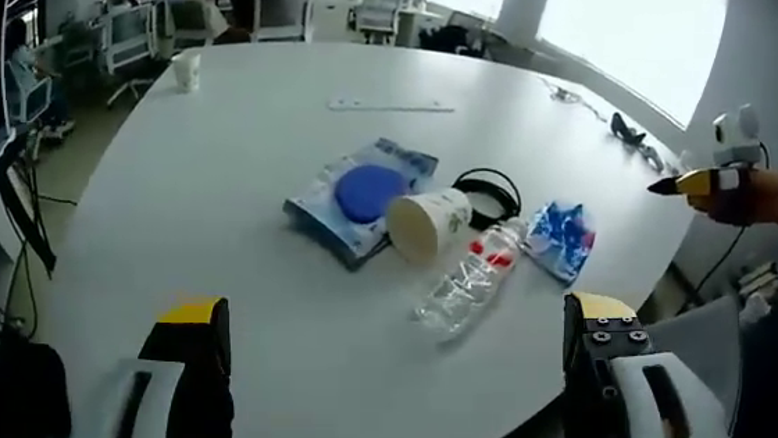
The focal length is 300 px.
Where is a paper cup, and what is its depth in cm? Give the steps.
Pixel: (425, 221)
Opposite edges: (406, 196), (450, 242)
Apparent size = sqrt((450 - 406)**2 + (242 - 196)**2) = 64 px
Physical size ~ 6.5 cm
Depth = focal length * physical size / apparent size = 300 * 6.5 / 64 = 30.5 cm
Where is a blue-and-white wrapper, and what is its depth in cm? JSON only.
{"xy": [559, 244], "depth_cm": 31.0}
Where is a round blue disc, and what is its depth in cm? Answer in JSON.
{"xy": [367, 188], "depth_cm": 37.4}
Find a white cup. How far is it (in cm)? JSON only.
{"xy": [185, 63], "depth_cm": 50.1}
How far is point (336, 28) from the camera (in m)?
2.906
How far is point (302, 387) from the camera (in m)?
0.183
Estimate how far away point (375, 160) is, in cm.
42.7
